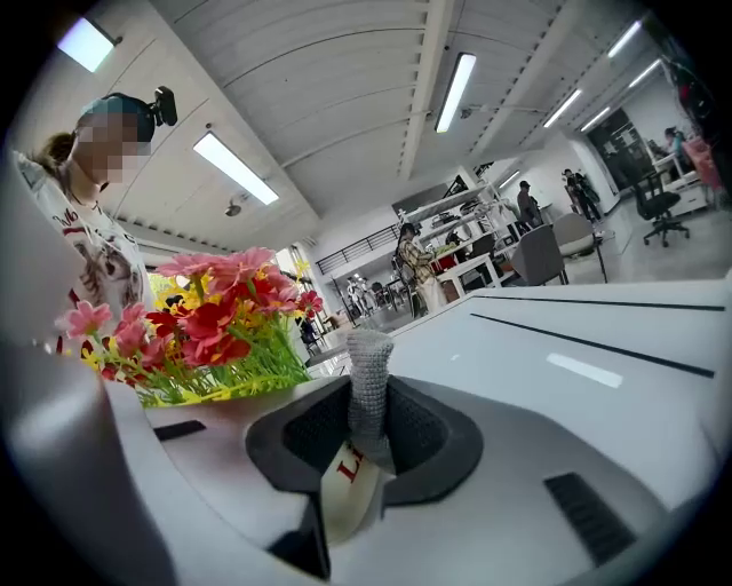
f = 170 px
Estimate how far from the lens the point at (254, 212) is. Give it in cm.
The depth is 239.1 cm.
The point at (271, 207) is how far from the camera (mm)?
Somewhere near 2518 mm.
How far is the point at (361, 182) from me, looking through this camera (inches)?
120.1 in.
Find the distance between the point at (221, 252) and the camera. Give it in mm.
Somewhere near 2666 mm.
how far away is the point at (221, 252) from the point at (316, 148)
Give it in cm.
Around 256.6 cm.
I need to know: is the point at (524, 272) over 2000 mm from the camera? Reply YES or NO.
NO
